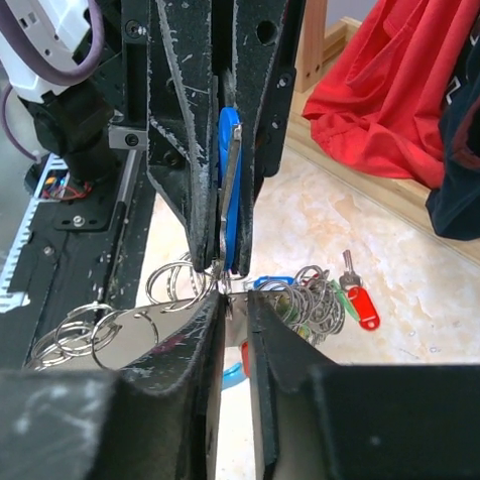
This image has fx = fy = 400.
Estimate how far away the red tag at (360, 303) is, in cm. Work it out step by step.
True size ≈ 4.8 cm
Edge pixels: (353, 288), (374, 330)
Size in pixels = √((374 − 353)² + (330 − 288)²) = 47 px
Distance from the camera = focal length × true size ÷ size in pixels = 400 × 4.8 ÷ 47 = 40.9 cm
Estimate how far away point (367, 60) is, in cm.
46.5
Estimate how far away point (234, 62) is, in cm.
12.6
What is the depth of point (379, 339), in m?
0.396
